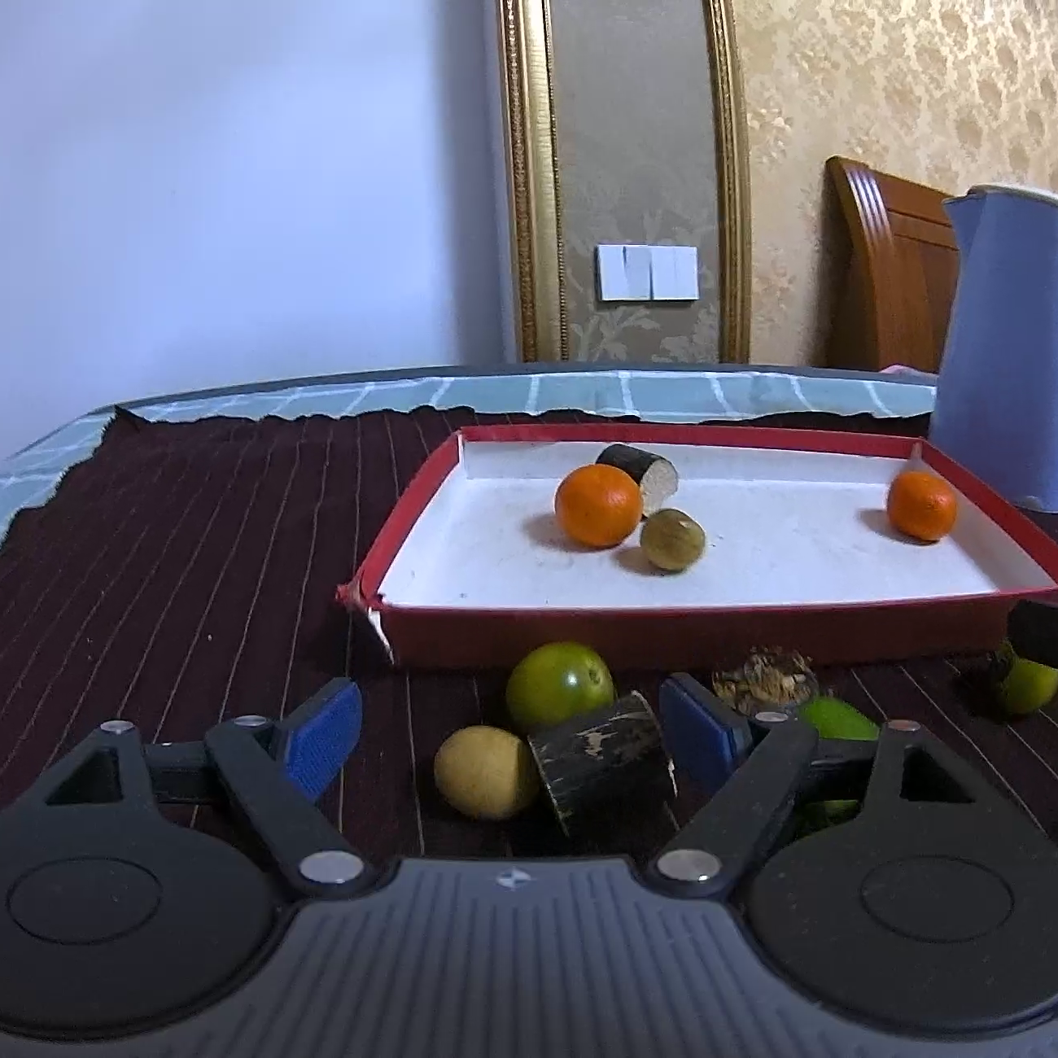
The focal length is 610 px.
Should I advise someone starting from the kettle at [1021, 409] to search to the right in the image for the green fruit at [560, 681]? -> no
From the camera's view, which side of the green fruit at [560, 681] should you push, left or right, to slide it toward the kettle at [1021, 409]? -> left
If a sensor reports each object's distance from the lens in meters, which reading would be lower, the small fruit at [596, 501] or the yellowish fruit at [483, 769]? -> the yellowish fruit
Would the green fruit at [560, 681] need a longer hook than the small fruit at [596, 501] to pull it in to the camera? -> no
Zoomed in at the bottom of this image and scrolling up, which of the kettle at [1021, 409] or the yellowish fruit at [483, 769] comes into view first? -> the yellowish fruit
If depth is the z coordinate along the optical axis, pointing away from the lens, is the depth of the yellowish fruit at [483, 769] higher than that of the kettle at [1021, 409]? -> no
